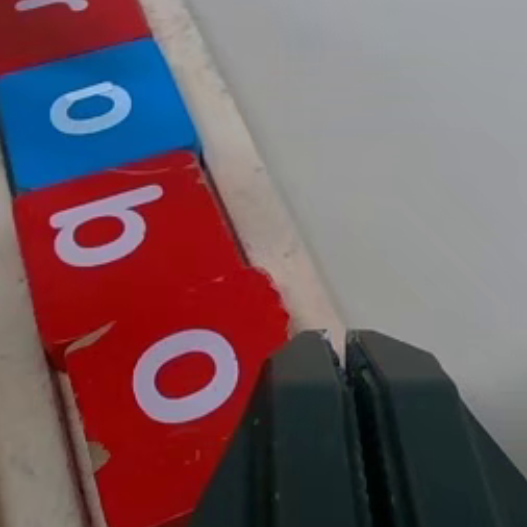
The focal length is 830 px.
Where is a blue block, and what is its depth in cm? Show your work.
Position in the image: (103, 109)
Endpoints: (2, 135), (179, 93)
Size in pixels = sqrt((179 - 2)**2 + (135 - 93)**2) = 182 px
Real size ~ 3.2 cm
Depth = focal length * real size / size in pixels = 830 * 3.2 / 182 = 14.6 cm
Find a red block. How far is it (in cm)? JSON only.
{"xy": [69, 9], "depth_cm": 16.9}
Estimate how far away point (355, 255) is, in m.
0.13
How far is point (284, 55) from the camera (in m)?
0.17
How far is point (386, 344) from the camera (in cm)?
9.1
